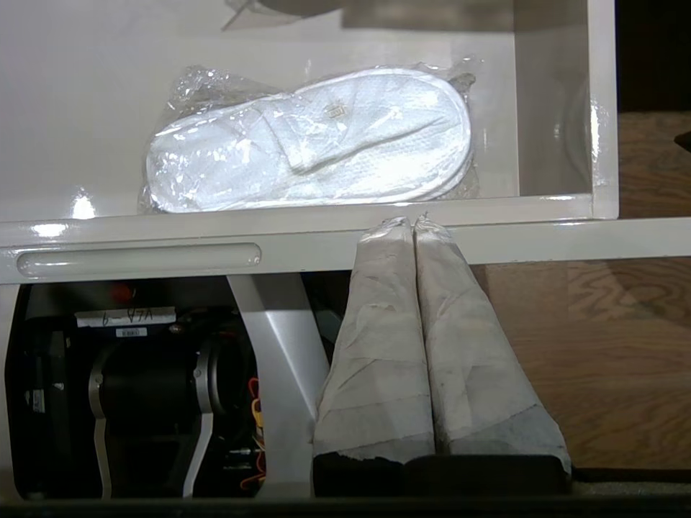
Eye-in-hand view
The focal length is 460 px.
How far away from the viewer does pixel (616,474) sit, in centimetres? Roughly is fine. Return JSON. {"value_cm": 78}
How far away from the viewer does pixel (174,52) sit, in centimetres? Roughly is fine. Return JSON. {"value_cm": 41}
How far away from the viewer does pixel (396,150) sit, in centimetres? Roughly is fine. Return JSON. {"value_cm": 36}
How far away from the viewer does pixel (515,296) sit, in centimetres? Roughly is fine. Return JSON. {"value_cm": 78}
